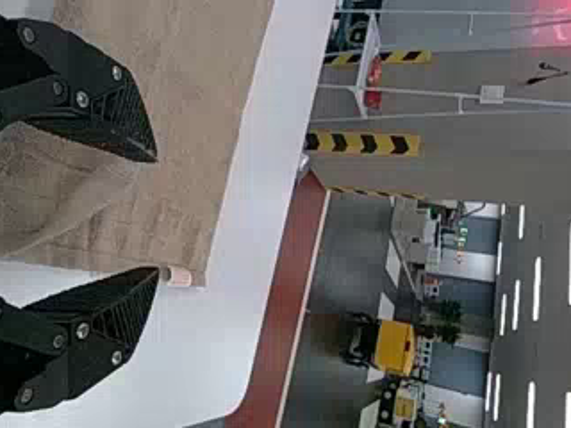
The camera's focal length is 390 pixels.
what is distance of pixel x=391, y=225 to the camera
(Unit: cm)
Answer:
676.1 centimeters
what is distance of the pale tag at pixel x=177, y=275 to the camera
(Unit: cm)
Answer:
37.5 centimeters
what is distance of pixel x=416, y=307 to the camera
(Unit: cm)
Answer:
1239.1 centimeters
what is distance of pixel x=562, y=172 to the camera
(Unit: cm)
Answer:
211.0 centimeters
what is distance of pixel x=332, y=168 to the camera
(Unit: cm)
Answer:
280.8 centimeters
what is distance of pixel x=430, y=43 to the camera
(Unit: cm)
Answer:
243.1 centimeters
